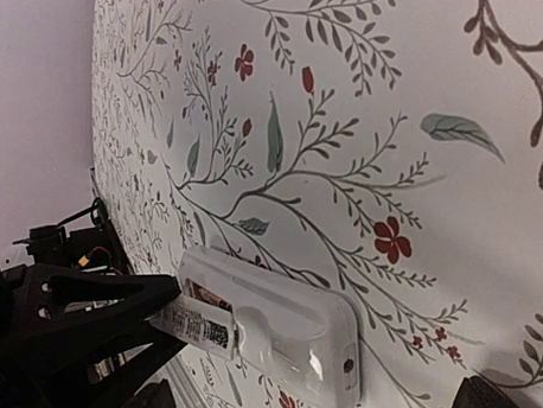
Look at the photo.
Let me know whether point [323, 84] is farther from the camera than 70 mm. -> Yes
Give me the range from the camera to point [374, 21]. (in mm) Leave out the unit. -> 106
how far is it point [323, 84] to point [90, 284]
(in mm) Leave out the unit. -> 143
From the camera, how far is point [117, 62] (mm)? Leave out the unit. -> 421
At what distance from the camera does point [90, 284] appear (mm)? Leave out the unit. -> 184
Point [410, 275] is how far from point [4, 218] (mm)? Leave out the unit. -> 818
